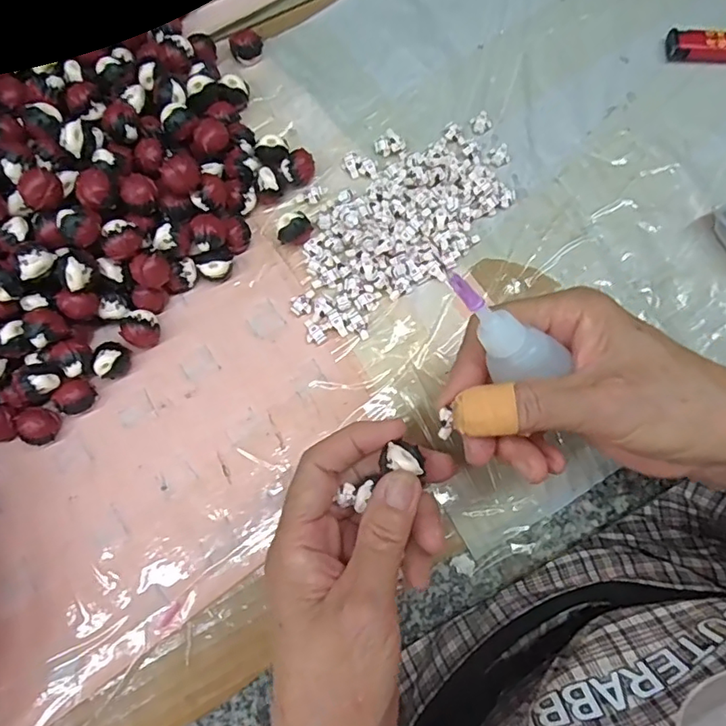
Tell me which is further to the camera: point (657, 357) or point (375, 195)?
point (375, 195)

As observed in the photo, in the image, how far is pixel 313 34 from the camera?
1.193 feet

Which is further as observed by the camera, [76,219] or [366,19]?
[366,19]

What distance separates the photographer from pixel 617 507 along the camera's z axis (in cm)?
29.0

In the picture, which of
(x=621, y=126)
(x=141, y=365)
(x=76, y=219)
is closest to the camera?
(x=76, y=219)

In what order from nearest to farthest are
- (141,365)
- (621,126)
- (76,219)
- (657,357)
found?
(657,357)
(76,219)
(141,365)
(621,126)

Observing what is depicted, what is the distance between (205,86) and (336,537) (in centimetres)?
27.1

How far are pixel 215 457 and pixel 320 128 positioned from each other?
8.49 inches

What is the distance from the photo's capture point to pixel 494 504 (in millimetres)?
285

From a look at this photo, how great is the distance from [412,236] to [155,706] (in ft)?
0.91

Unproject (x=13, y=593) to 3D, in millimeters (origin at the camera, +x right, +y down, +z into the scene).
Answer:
(-178, 118, 272)

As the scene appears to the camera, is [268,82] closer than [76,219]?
No

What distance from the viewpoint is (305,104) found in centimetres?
34.6

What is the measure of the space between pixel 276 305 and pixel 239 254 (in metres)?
0.04

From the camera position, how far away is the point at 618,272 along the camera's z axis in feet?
1.04

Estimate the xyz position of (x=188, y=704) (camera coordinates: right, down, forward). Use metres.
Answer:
(-0.085, 0.167, 0.261)

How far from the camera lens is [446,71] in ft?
1.17

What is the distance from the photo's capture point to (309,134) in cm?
34.2

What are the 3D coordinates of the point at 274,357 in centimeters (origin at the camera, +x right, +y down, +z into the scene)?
(-5.0, -0.3, 30.3)

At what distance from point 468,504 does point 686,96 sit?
0.30 meters

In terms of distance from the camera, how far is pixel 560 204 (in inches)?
12.91

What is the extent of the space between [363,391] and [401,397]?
21mm

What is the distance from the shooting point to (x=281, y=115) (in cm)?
34.4
